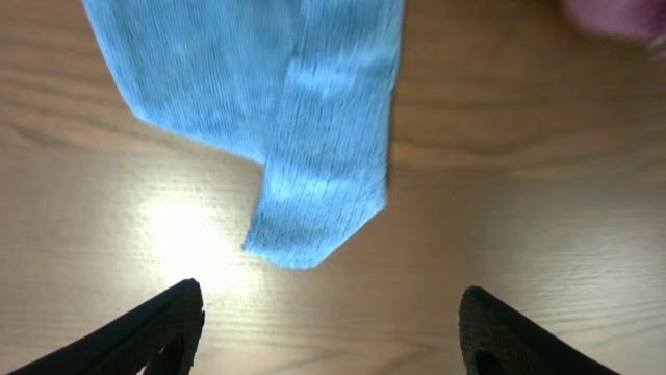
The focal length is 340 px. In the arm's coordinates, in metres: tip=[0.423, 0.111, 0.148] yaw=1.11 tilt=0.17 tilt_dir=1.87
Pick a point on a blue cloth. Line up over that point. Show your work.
Blue cloth: at (260, 76)
Spot straight below the gripper: (303, 167)
Error right in the picture ~ -0.027 m
Error up in the picture ~ 0.063 m
Picture right, in the arm's axes = (cos(yaw), sin(yaw)) = (cos(1.11), sin(1.11)) = (0.445, 0.896)
Picture up, in the arm's axes = (-sin(yaw), cos(yaw)) = (-0.896, 0.445)
Move = error right * picture right + error up * picture up = -0.027 * (0.445, 0.896) + 0.063 * (-0.896, 0.445) = (-0.068, 0.004) m
Goal = tip + move = (0.423, 0.111) + (-0.068, 0.004) = (0.355, 0.115) m
Distance to move = sqrt((-0.068)**2 + 0.004**2) = 0.068 m
Lined up before moving (within 0.02 m)? 0.068 >= 0.02, so no
